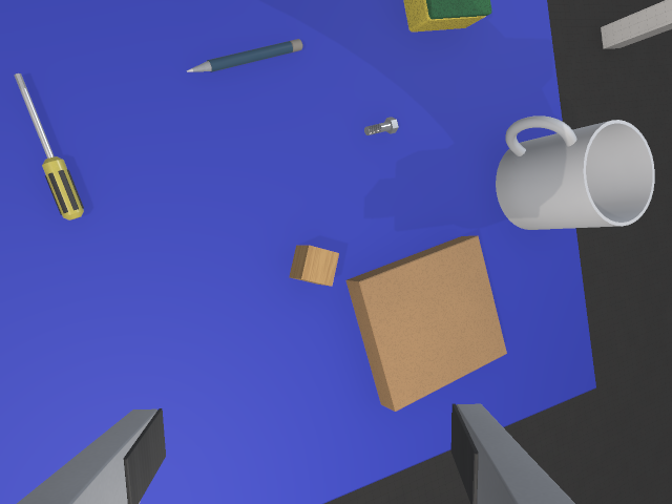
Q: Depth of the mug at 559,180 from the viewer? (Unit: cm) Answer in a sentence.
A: The mug at 559,180 has a depth from the camera of 47 cm.
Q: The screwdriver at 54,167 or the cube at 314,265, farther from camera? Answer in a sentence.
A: When the screwdriver at 54,167 and the cube at 314,265 are compared by camera distance, the farther is the cube.
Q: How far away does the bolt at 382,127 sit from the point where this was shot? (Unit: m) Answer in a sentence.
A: The bolt at 382,127 appears at a camera distance of 0.47 m.
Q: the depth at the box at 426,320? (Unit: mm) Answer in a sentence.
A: In camera coordinates, the box at 426,320 has a depth of 477 mm.
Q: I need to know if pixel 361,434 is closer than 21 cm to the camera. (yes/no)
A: No
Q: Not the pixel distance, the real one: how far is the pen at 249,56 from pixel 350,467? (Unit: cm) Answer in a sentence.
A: The 3D distance between the pen at 249,56 and pixel 350,467 comes to 35 cm.
